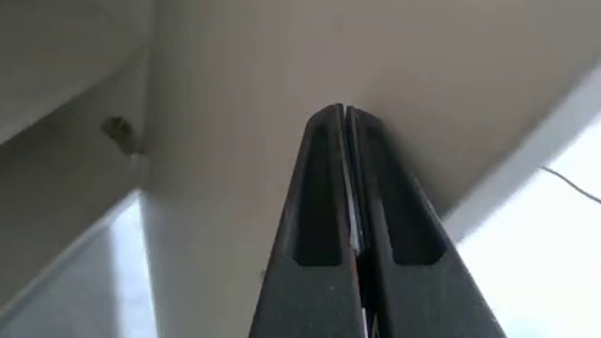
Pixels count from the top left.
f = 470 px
Pixel (x=506, y=238) vs pixel (x=58, y=35): is the first one farther from the camera? True or false?
True.
Pixel (x=128, y=320) vs pixel (x=56, y=12): is the first one farther from the camera? True or false?
True.
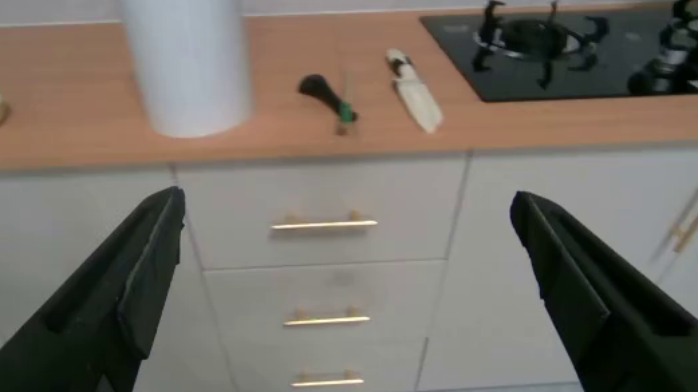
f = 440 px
Pixel (x=135, y=196) vs pixel (x=277, y=60): is the first one farther from the camera? True or false?
False.
Pixel (x=413, y=177) vs pixel (x=444, y=312): is the first one farther from the camera? True or false?
False.
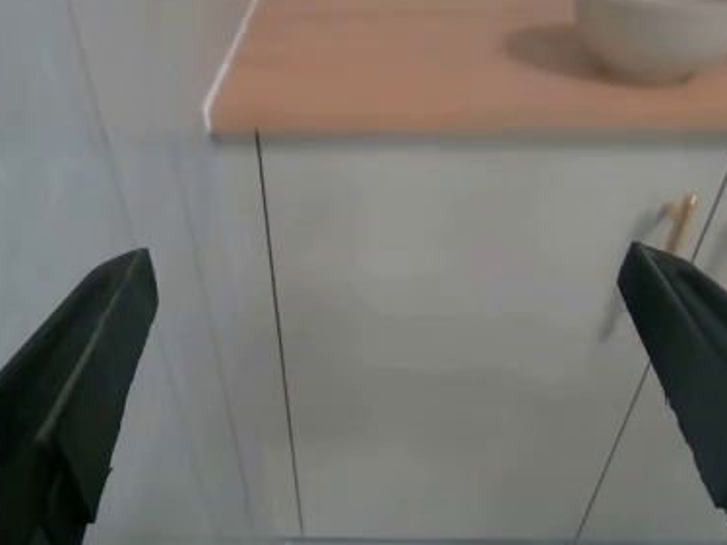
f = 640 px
Pixel (x=45, y=59) vs pixel (x=251, y=348): is the first one farther from the camera? True or false?
False.
Pixel (x=47, y=74) vs pixel (x=580, y=88): is the first one farther from the camera? True or false?
False.
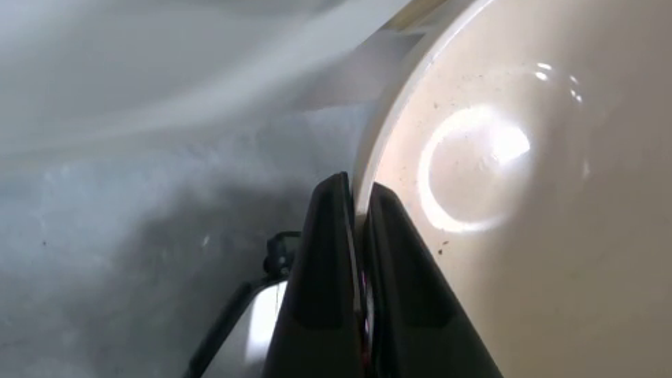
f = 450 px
Pixel (x=44, y=322) vs pixel (x=591, y=285): is the first one farther from the camera? True or false?
True.
Pixel (x=311, y=119) vs pixel (x=654, y=13): is the first one farther from the camera? True or false?
True.
